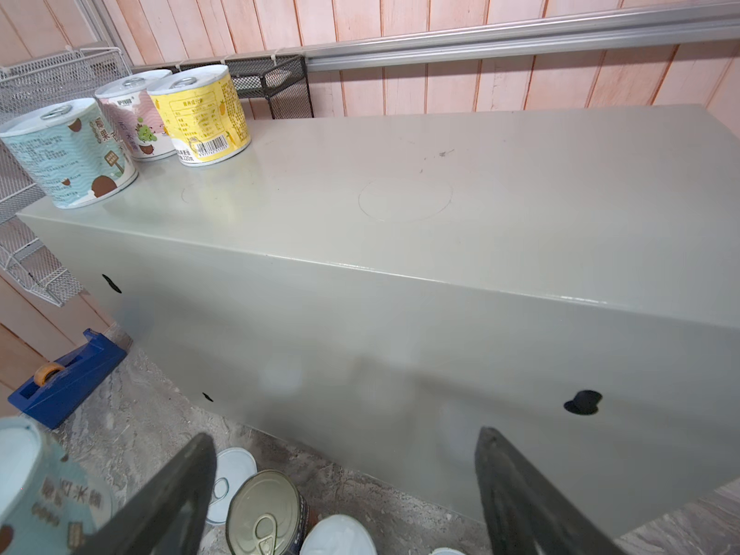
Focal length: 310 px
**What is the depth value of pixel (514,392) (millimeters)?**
Close to 187 millimeters.

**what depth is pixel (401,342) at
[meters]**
Estimated at 0.189 meters.

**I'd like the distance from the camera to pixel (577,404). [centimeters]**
I'd estimate 17.6 centimeters.

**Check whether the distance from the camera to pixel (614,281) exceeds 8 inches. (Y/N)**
N.

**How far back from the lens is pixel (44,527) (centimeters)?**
I'd say 12.9 centimeters.

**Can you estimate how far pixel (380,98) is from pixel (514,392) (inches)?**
Approximately 18.9 inches.

